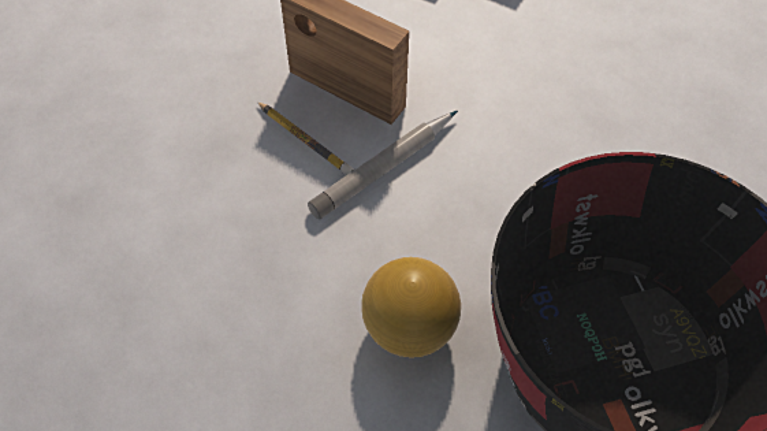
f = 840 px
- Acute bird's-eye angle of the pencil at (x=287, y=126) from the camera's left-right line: 42 degrees
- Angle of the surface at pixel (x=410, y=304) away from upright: 67 degrees
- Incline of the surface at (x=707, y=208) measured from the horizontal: 80 degrees
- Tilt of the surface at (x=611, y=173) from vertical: 8 degrees
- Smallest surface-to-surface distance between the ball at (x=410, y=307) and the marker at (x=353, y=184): 8 cm
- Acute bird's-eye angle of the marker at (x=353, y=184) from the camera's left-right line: 40 degrees
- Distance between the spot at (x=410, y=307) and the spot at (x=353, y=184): 14 cm
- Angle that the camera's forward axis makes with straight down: 31 degrees
